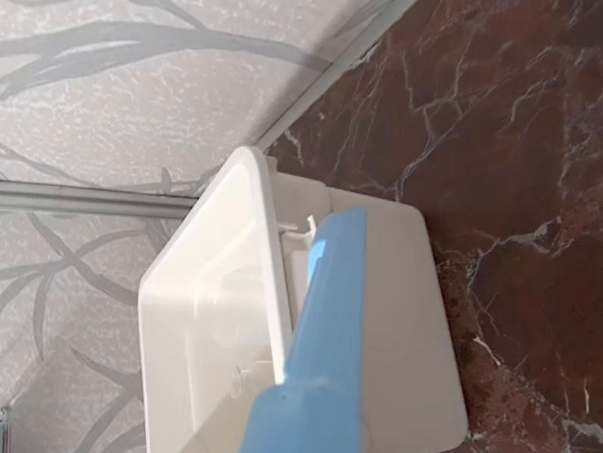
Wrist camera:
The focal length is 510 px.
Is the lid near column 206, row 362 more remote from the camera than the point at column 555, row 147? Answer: Yes.
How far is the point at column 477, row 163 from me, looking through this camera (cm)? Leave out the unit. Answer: 42.8
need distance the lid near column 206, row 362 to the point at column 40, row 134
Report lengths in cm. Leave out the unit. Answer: 36.5
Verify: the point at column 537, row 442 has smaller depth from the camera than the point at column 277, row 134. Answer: Yes.
